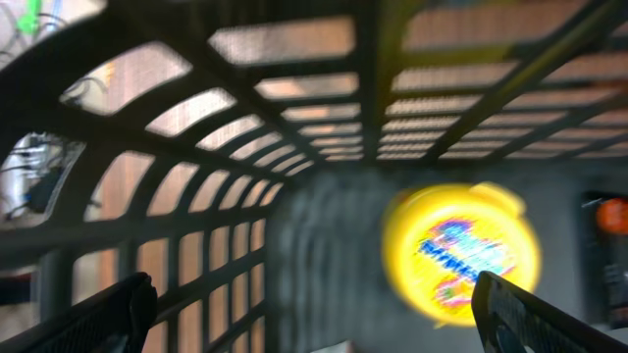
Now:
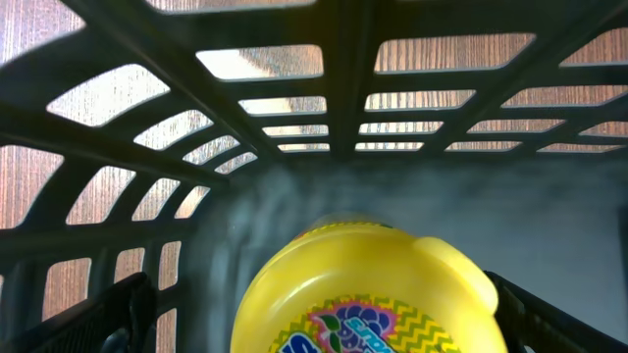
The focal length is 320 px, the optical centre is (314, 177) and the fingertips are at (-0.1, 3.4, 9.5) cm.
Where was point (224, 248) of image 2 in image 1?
[288, 226]
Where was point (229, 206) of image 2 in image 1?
[290, 198]
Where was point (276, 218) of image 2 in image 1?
[324, 205]
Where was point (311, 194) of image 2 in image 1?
[349, 188]
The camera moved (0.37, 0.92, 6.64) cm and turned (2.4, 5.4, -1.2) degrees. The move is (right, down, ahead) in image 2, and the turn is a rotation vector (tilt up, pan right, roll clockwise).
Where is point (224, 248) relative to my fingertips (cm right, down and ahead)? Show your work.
Match in image 1: (288, 226)
Lens distortion: small
Corrected for the turn = (288, 226) rotated by (-2.4, -5.4, 1.2) degrees = (256, 240)
Disparity in x = 256 - 224 = 32 px
Pixels from centre = 256 - 314 = -58 px
Depth = (focal length * move right - pixels from centre * move ahead) / disparity = (320 * 0.37 - (-58) * 6.64) / 32 = (118.4 - (-385.12)) / 32 = 503.52 / 32 = 15.7 cm
Right of the camera = (x - centre x) * depth / focal length = (224 - 314) * 15.7 / 320 = -4.4 cm
Down from the camera = (y - centre y) * depth / focal length = (248 - 177) * 15.7 / 320 = 3.5 cm
Offset = (right, down, depth) - fingertips = (-4.4, 3.5, 15.7) - (-0.1, 3.4, 9.5) = (-4.3, 0.1, 6.2) cm
Would the fingertips close on that exact spot? no
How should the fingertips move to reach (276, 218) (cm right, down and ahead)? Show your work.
Match in image 1: (324, 205)
Lens distortion: small
Corrected for the turn = (324, 205) rotated by (-2.4, -5.4, 1.2) degrees = (293, 219)
Disparity in x = 293 - 276 = 17 px
Pixels from centre = 293 - 314 = -21 px
Depth = (focal length * move right - pixels from centre * move ahead) / disparity = (320 * 0.37 - (-21) * 6.64) / 17 = (118.4 - (-139.44)) / 17 = 257.84 / 17 = 15.2 cm
Right of the camera = (x - centre x) * depth / focal length = (276 - 314) * 15.2 / 320 = -1.8 cm
Down from the camera = (y - centre y) * depth / focal length = (218 - 177) * 15.2 / 320 = 1.9 cm
Offset = (right, down, depth) - fingertips = (-1.8, 1.9, 15.2) - (-0.1, 3.4, 9.5) = (-1.7, -1.5, 5.7) cm
Would the fingertips close on that exact spot? no
